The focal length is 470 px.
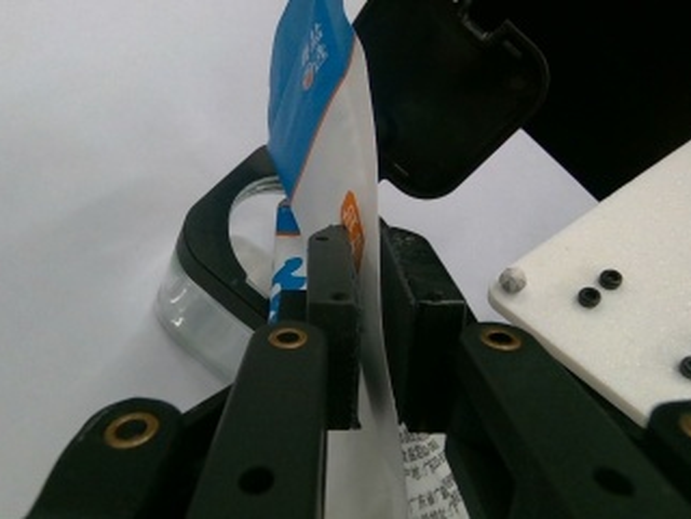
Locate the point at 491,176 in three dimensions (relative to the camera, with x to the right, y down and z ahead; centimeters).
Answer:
(12.2, -7.0, 40.3)

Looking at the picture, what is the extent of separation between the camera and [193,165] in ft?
0.880

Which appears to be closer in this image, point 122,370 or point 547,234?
point 122,370

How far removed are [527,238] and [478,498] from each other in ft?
1.132

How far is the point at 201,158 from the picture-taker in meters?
0.273

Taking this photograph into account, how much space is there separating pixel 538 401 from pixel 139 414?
5.2 centimetres

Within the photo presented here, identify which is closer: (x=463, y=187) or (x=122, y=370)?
(x=122, y=370)

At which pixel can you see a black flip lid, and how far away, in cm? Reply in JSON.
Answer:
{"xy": [217, 260], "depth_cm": 15.9}

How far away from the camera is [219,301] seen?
0.538 feet

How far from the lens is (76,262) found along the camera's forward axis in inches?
8.39

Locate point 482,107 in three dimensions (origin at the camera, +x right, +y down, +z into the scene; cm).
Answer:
(5.0, -5.6, 17.6)

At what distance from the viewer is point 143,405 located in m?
0.062

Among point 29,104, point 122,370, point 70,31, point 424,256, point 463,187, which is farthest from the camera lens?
point 463,187

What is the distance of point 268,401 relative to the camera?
2.39 inches

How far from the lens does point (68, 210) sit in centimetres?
22.2

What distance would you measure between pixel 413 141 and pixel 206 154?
13.9 cm

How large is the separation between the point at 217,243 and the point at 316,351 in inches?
3.96

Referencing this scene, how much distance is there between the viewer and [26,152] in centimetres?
22.5
